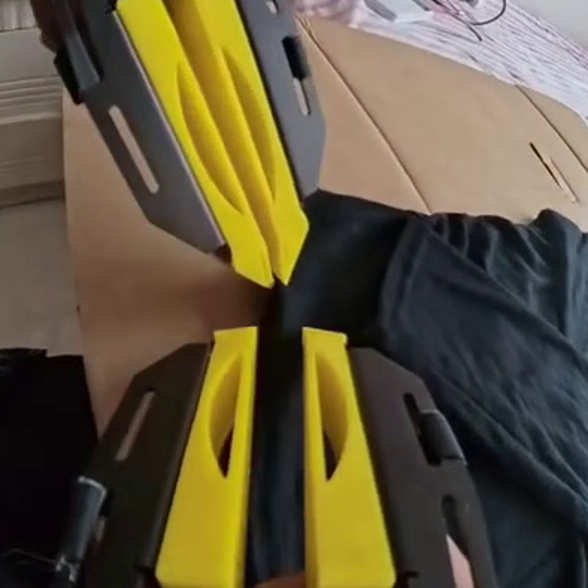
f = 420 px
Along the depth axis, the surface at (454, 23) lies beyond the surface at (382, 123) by 478 mm.
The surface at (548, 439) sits 278 mm from the camera.
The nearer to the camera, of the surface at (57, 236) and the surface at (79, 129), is the surface at (79, 129).
